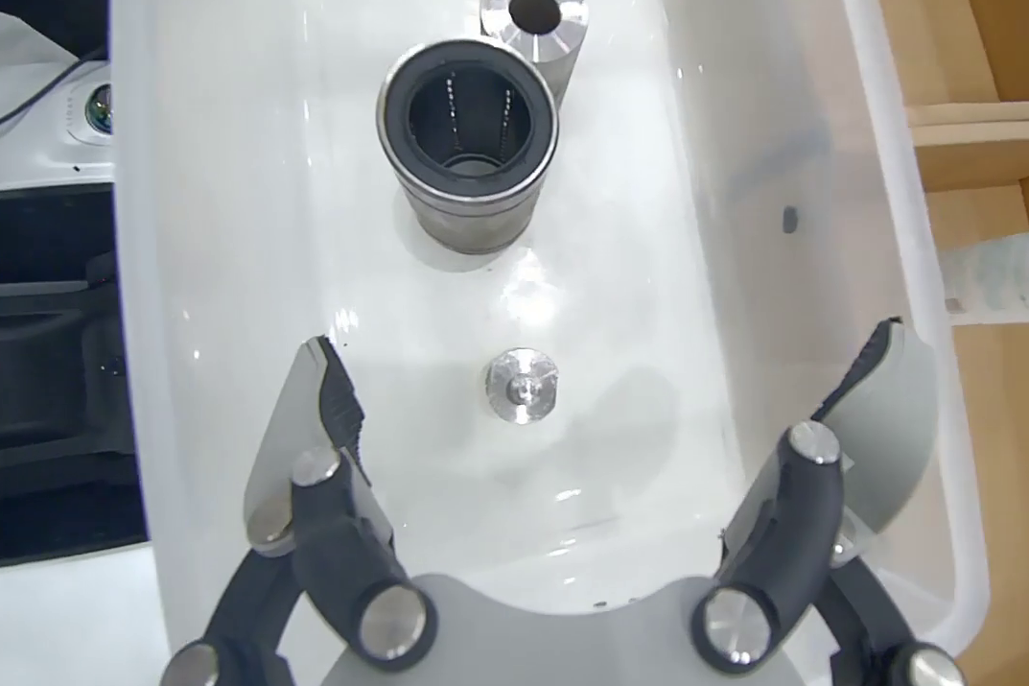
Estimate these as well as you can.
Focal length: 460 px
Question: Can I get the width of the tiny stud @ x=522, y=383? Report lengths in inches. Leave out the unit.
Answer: 1.2

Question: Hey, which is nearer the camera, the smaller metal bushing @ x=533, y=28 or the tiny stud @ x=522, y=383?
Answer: smaller metal bushing

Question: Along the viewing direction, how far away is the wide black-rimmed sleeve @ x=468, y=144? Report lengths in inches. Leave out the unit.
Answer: 7.1

